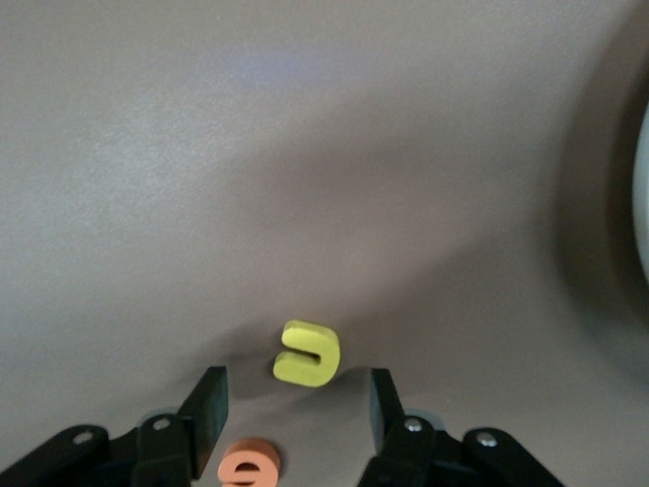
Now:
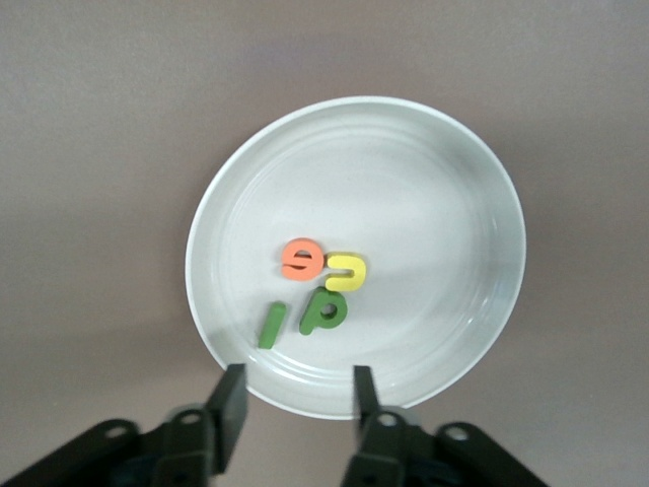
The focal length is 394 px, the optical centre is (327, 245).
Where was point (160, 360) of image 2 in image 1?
[545, 389]
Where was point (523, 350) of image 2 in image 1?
out of view
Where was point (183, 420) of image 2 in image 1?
on the gripper
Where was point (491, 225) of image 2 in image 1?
out of view
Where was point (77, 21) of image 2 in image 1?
out of view
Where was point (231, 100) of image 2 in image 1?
out of view
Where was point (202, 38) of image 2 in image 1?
out of view
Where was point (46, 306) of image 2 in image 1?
[379, 343]
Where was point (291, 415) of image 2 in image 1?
out of view
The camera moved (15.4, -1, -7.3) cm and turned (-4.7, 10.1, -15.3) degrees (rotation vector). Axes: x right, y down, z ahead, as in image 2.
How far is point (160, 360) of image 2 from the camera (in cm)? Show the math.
Same point in image 1: (545, 389)
Lens distortion: small
Corrected for the turn = (545, 389) rotated by (4.7, -10.1, 15.3) degrees = (421, 384)
Parallax in x = 421 - 160 = 261 px
Pixels from centre = 421 - 327 = 94 px
Depth = (focal length * move right - pixels from centre * move ahead) / parallax = (394 * 15.4 - 94 * (-7.3)) / 261 = (6067.6 - (-686.2)) / 261 = 6753.8 / 261 = 25.9 cm
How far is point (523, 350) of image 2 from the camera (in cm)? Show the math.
Same point in image 1: out of view, so can't triangulate
Estimated depth: about 28.7 cm
